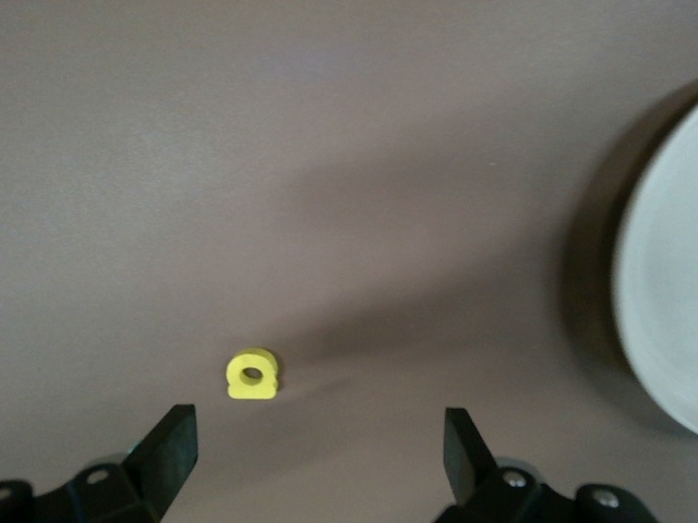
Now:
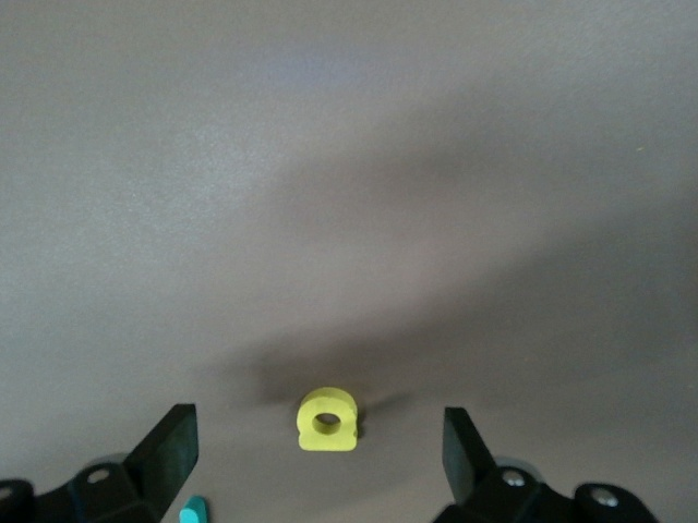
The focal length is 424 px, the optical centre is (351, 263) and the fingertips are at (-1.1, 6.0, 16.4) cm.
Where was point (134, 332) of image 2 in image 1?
[110, 316]
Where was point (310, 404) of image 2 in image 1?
[238, 360]
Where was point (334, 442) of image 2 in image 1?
[257, 392]
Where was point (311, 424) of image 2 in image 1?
[238, 376]
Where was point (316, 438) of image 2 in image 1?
[242, 388]
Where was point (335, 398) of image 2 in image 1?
[259, 355]
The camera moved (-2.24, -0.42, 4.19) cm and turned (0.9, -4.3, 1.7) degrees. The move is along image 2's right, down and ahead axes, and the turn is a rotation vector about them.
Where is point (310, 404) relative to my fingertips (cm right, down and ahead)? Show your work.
Match in image 1: (238, 360)
Lens distortion: small
Corrected for the turn = (238, 360) rotated by (-0.9, 4.3, -1.7) degrees = (274, 368)
Shift in x = 274 - 310 = -36 px
Pixels from centre = 274 - 351 = -77 px
Depth = (focal length * move right - pixels from centre * move ahead) / shift = (424 * (-2.24) - (-77) * 4.19) / (-36) = (-949.76 - (-322.63)) / (-36) = -627.13 / (-36) = 17.4 cm
Right of the camera = (x - centre x) * depth / focal length = (310 - 351) * 17.4 / 424 = -1.7 cm
Down from the camera = (y - centre y) * depth / focal length = (404 - 263) * 17.4 / 424 = 5.8 cm
From the fingertips = (right, down, depth) - fingertips = (-1.7, 5.8, 17.4) - (-1.1, 6.0, 16.4) = (-0.6, -0.2, 1.0) cm
Between the fingers? maybe
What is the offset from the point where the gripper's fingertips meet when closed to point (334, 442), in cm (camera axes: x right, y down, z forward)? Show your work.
Match in image 1: (257, 392)
Lens distortion: small
Corrected for the turn = (257, 392) rotated by (-0.9, 4.3, -1.7) degrees = (293, 400)
Shift in y = 400 - 442 = -42 px
Pixels from centre = 400 - 263 = 137 px
Depth = (focal length * move down - pixels from centre * move ahead) / shift = (424 * (-0.42) - 137 * 4.19) / (-42) = (-178.08 - 574.03) / (-42) = -752.11 / (-42) = 17.9 cm
Right of the camera = (x - centre x) * depth / focal length = (334 - 351) * 17.9 / 424 = -0.7 cm
Down from the camera = (y - centre y) * depth / focal length = (442 - 263) * 17.9 / 424 = 7.6 cm
From the fingertips = (right, down, depth) - fingertips = (-0.7, 7.6, 17.9) - (-1.1, 6.0, 16.4) = (0.4, 1.6, 1.5) cm
Between the fingers? no
